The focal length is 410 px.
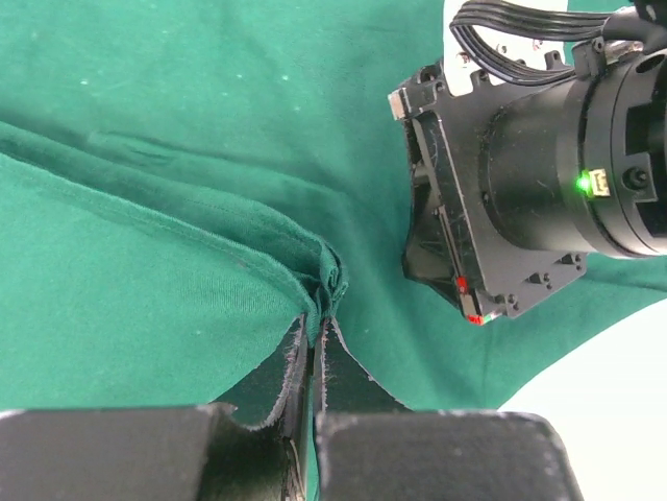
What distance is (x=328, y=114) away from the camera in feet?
0.773

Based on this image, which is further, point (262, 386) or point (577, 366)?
point (577, 366)

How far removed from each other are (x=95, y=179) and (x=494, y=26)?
8.48 inches

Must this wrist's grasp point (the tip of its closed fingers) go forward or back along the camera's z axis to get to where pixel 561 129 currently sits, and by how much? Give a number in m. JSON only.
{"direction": "back", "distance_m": 0.041}

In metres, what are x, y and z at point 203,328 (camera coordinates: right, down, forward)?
(-0.077, 0.042, 0.227)

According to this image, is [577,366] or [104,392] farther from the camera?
[577,366]

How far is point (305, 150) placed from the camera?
236 mm

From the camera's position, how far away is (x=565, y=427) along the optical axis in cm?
27.1

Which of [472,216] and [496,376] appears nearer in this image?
[472,216]

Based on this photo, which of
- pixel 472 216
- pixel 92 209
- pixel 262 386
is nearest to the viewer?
pixel 262 386

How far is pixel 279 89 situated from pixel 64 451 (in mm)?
231

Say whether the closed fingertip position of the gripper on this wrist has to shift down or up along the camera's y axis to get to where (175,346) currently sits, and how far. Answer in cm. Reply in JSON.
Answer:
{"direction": "down", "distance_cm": 2.8}

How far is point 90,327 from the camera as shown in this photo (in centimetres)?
23.1

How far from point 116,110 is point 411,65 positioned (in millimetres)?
173

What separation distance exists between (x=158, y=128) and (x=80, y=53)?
0.196ft

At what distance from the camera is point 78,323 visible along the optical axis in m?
0.231

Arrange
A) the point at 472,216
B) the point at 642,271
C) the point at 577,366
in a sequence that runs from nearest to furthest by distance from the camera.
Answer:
the point at 472,216 < the point at 642,271 < the point at 577,366

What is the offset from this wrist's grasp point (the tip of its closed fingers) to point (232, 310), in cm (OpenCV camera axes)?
(-5.1, 0.7, 7.5)

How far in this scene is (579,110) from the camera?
0.341 feet

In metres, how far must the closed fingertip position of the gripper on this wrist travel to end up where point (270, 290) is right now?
0.076

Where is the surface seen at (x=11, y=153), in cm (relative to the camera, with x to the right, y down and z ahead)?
(-18.3, -5.6, 22.4)

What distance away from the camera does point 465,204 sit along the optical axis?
13.6 cm

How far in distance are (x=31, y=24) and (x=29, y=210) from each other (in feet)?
0.344

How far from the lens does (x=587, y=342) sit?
26.2cm

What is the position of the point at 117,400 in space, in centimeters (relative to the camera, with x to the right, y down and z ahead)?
(-13.0, 8.5, 23.4)

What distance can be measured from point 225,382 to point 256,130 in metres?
0.145

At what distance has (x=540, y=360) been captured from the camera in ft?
0.815
